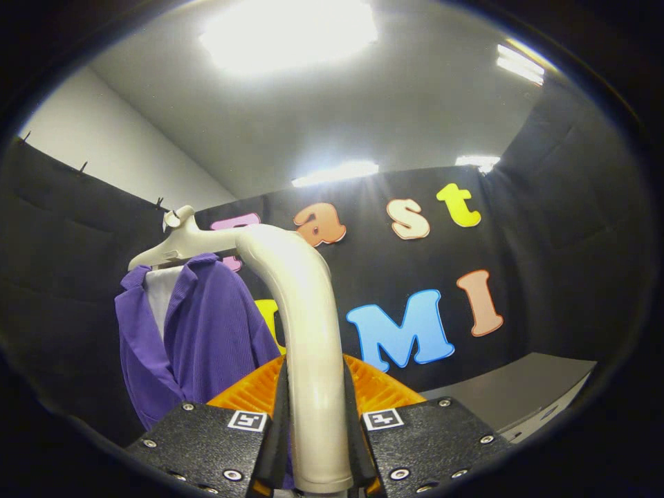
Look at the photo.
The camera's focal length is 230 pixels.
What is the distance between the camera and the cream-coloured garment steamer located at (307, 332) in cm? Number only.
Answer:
11.6
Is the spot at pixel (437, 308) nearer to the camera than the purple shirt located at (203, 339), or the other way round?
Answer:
purple shirt located at (203, 339)
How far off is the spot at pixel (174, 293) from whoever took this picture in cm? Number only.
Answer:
29.5
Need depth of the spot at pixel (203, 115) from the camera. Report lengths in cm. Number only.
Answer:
151.2
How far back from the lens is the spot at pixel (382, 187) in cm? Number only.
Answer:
105.9
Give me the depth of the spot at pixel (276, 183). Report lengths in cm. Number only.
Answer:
291.0
